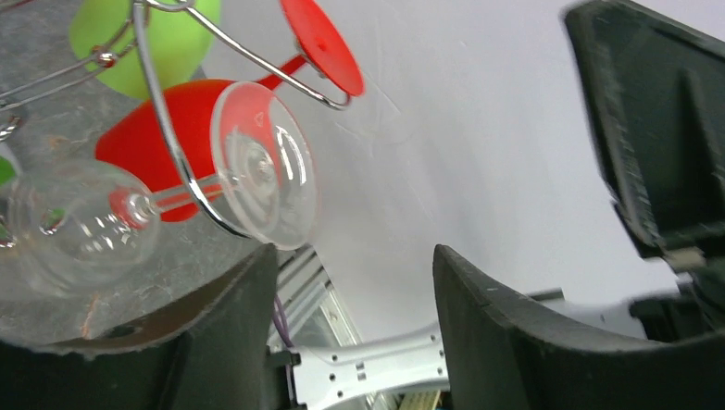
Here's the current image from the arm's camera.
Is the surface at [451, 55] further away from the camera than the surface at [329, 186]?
no
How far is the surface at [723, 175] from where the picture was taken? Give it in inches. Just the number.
5.1
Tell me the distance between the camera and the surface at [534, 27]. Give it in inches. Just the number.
18.8
